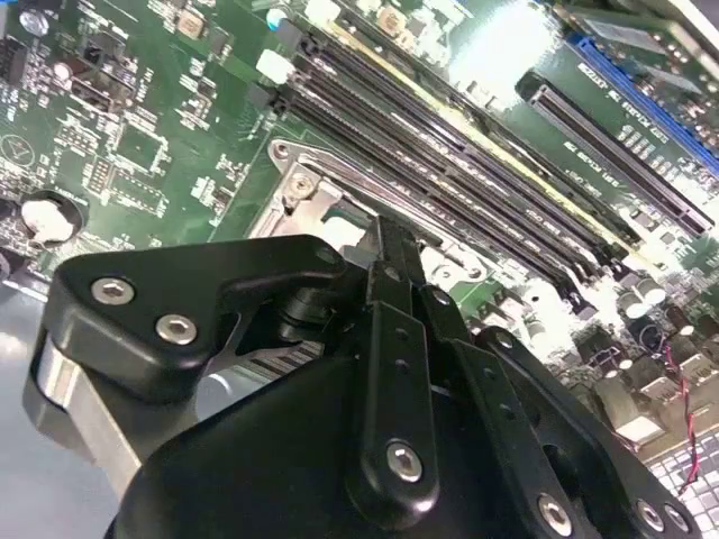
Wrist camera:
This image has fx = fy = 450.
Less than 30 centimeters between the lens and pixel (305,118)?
Yes

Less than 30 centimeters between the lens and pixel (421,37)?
Yes

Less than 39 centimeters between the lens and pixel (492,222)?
Yes

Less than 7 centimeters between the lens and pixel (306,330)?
No

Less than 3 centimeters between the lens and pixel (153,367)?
No

